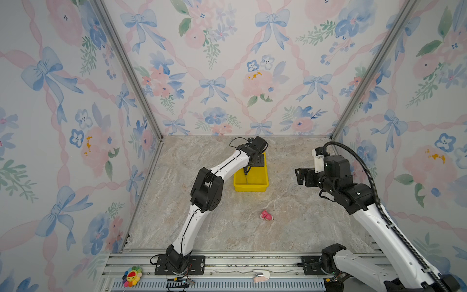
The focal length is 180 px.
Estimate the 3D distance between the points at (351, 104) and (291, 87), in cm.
36.2
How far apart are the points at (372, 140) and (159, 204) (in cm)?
113.3
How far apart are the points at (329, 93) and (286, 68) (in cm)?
30.4
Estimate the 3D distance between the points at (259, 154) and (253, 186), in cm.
16.9
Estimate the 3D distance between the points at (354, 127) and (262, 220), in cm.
75.6
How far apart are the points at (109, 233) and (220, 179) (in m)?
0.583
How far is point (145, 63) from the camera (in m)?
0.889
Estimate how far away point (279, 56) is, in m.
0.866
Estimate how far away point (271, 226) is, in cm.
85.9
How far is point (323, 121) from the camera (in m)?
1.166
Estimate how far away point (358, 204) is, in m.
0.472
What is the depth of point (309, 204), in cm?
92.9
